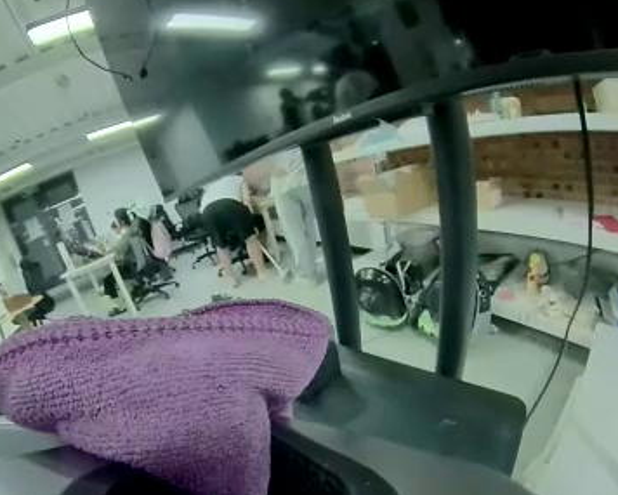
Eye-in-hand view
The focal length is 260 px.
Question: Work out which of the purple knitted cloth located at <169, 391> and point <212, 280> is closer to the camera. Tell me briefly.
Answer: The purple knitted cloth located at <169, 391>, it seems.

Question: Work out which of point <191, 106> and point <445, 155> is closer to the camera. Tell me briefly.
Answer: Point <445, 155>, it seems.

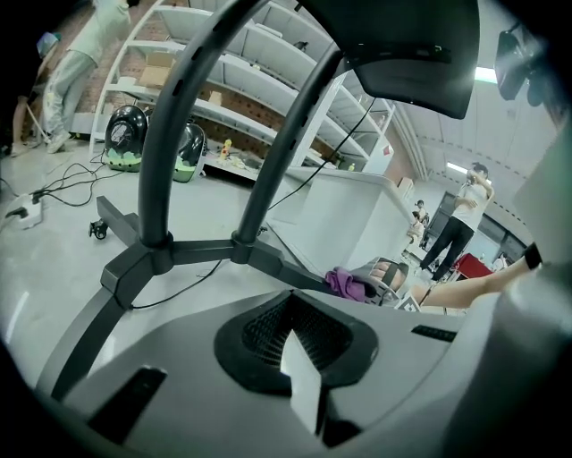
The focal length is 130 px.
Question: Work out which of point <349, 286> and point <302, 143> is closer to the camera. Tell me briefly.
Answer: Point <349, 286>, it seems.

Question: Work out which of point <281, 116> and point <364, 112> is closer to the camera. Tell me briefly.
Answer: Point <364, 112>, it seems.

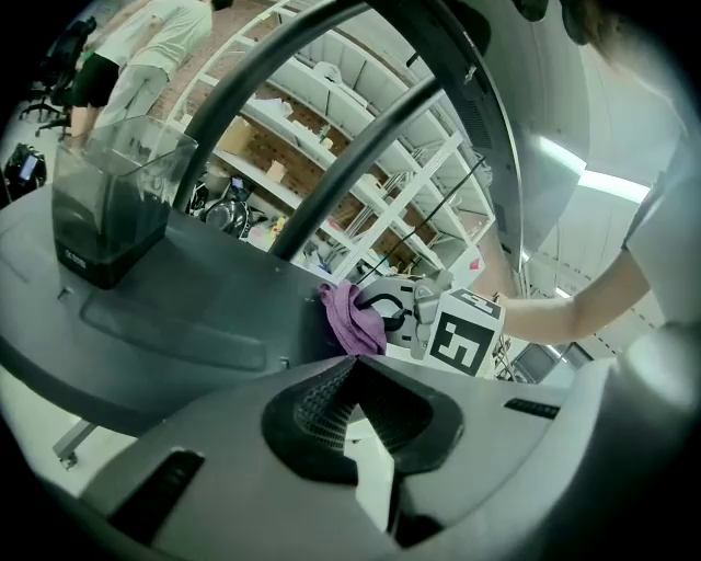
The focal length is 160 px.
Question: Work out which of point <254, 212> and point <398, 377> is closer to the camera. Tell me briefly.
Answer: Point <398, 377>, it seems.

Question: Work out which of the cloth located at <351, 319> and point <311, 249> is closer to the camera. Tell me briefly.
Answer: The cloth located at <351, 319>, it seems.

